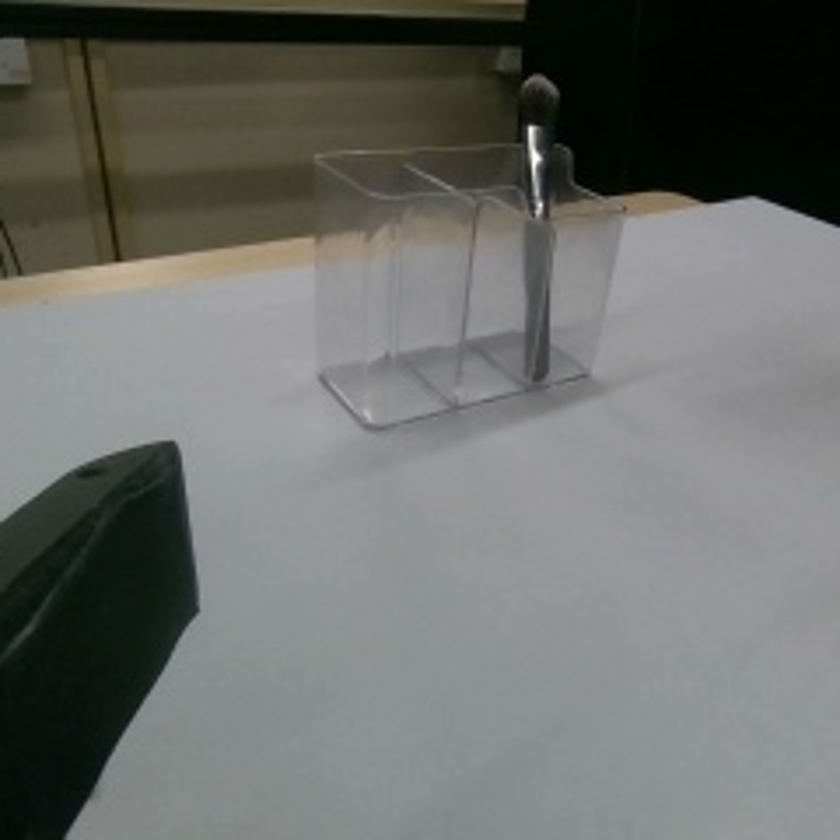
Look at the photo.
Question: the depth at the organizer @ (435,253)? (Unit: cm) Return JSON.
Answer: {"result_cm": 29.1}

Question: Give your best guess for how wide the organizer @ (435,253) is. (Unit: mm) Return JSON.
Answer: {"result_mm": 131}

